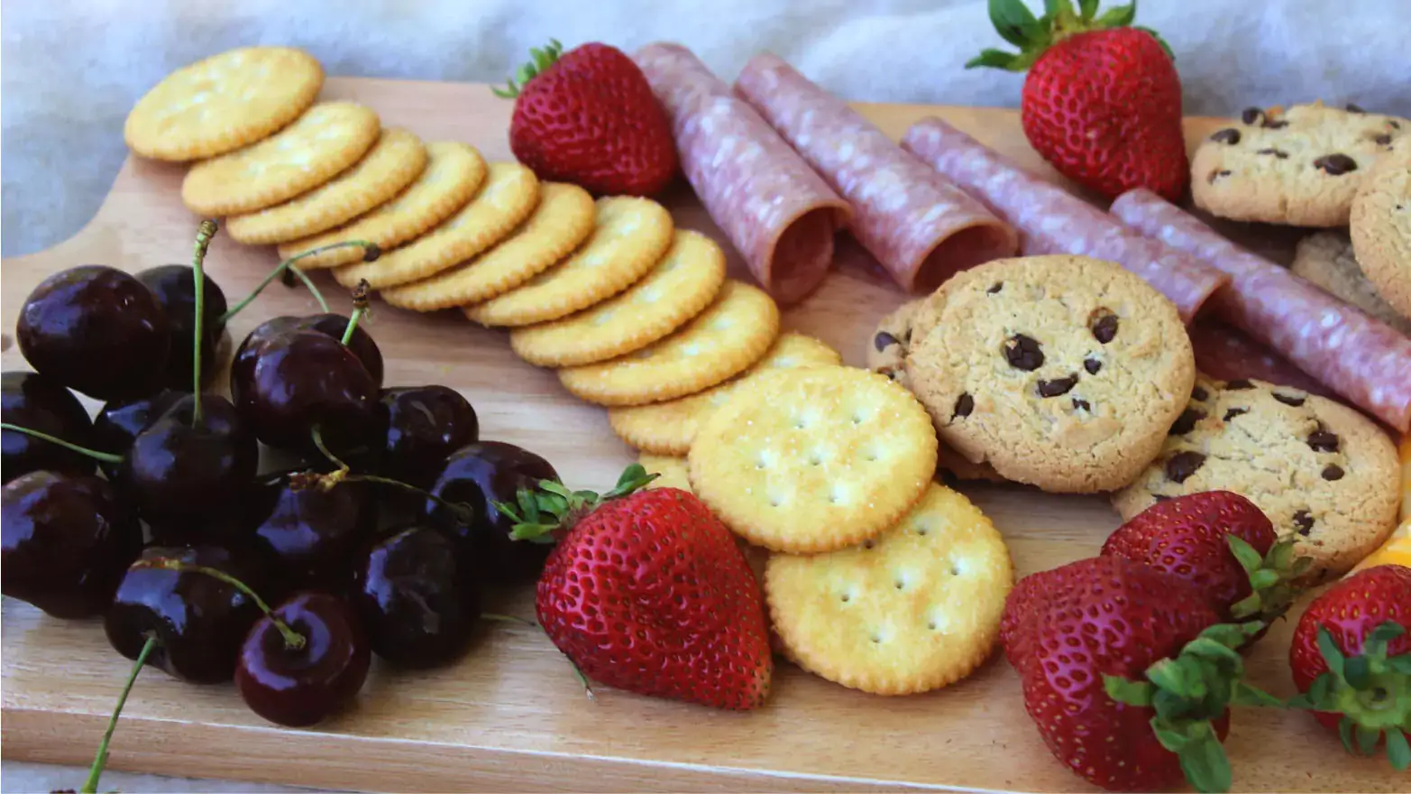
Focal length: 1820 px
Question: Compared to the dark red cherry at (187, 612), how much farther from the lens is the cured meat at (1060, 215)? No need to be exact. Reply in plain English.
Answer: Looks like 100mm.

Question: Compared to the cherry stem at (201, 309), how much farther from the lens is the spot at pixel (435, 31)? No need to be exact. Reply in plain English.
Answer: Looks like 194mm.

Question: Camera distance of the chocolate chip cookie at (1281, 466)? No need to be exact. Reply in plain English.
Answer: Approximately 361mm.

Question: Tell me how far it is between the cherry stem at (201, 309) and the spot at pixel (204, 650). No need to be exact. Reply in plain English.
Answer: Approximately 64mm.

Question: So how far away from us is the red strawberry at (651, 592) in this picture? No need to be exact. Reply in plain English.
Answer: I'd estimate 318mm.

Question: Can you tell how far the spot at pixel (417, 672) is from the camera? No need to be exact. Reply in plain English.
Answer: About 340mm from the camera.

